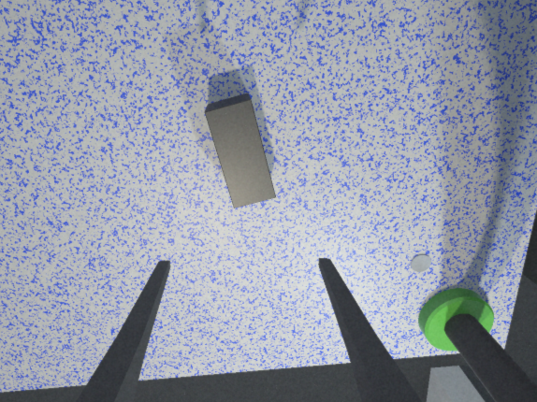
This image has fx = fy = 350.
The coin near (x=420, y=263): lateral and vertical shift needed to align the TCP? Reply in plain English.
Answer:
To line the gripper up with the coin near (x=420, y=263), it should move 22.6 cm right and 15.0 cm down.
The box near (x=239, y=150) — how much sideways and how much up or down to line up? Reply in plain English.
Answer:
Before approaching the box near (x=239, y=150), the arm must first move 0.2 cm left and 1.3 cm up.
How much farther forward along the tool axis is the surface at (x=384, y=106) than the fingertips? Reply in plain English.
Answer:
The surface at (x=384, y=106) lies ahead of the gripper tips, along the gripper axis, by 22.2 cm.
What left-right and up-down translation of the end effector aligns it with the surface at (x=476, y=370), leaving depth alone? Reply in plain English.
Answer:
To center the surface at (x=476, y=370) on the tool axis, the gripper moves 26.4 cm right and 23.5 cm down.
